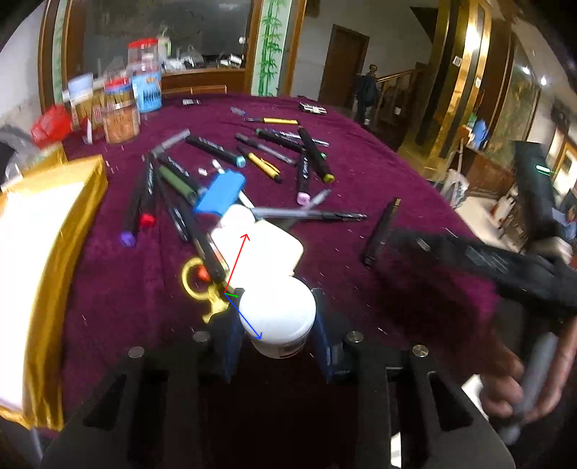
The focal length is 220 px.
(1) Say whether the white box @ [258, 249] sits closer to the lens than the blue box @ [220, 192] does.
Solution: yes
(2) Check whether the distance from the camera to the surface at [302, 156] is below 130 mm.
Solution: no
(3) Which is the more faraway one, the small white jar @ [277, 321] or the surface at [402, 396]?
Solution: the small white jar @ [277, 321]
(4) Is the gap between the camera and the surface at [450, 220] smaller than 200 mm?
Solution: no
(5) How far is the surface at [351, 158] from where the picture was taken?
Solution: 385 mm
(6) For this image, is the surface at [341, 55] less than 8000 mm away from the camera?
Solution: yes
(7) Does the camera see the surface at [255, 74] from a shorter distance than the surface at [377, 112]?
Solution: yes
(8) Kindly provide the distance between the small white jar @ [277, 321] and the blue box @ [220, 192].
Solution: 153 mm
